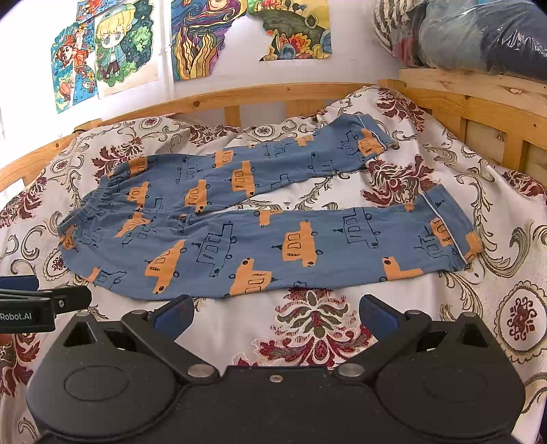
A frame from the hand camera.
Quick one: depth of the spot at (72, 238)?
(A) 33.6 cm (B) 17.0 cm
A
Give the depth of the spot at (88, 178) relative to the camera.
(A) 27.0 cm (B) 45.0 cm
B
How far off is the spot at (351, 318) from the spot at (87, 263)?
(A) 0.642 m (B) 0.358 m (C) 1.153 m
B
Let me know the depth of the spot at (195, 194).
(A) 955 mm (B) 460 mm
B
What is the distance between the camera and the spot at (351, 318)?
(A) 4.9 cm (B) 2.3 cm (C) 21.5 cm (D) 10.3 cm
C
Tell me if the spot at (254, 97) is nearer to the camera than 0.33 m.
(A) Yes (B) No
B
